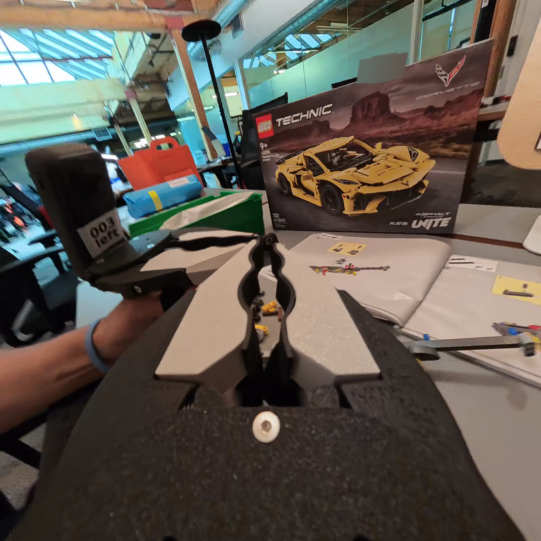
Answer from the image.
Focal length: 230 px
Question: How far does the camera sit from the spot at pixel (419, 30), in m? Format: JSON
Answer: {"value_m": 2.783}

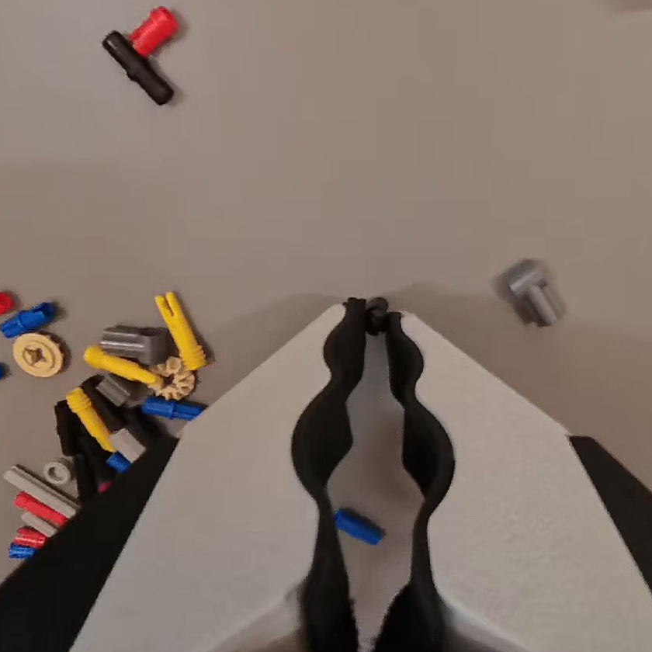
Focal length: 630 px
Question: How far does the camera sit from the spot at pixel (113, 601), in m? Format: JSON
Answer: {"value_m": 0.071}

